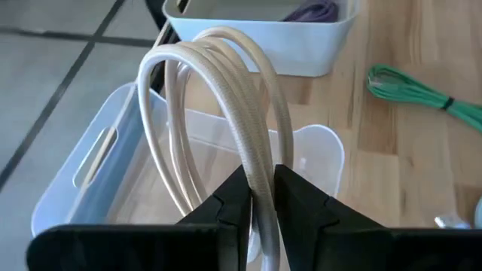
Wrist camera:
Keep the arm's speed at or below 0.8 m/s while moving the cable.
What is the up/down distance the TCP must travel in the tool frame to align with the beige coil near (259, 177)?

up: 14 millimetres

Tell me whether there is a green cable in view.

Yes, a bundled green cable lies on the wooden surface.

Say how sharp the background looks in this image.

Slightly blurry

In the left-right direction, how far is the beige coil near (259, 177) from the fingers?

left: 4 millimetres

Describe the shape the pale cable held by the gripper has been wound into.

Elongated oval loops

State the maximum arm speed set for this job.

0.8 m/s

